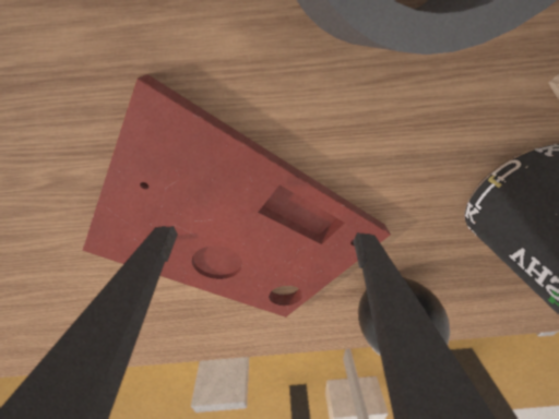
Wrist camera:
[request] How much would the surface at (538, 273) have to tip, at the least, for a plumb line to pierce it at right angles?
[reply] 90°.
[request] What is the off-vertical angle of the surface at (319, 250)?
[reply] 90°.
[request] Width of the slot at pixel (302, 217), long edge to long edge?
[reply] 1.0 in.
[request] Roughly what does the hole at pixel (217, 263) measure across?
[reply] 1.5 in.
